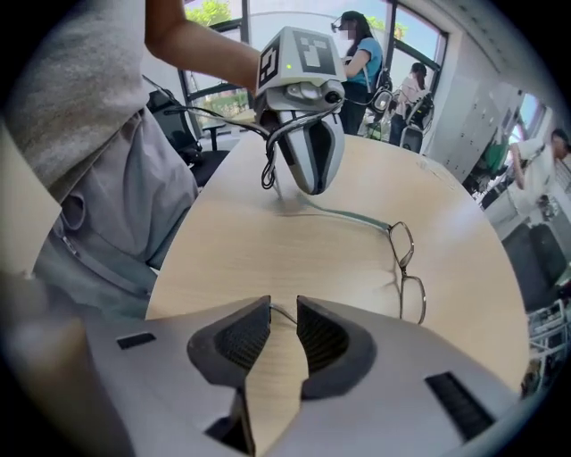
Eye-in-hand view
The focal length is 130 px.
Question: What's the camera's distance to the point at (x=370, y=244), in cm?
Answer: 17.1 centimeters

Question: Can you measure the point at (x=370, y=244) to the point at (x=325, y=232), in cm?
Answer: 6.8 centimeters

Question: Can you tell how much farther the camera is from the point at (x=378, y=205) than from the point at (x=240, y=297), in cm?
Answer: 8.8 centimeters

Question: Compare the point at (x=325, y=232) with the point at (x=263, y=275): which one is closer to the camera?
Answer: The point at (x=263, y=275)

